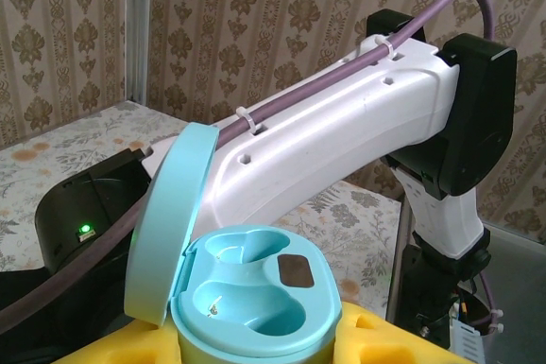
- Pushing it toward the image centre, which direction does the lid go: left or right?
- right
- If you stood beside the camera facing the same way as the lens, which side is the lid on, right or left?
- left
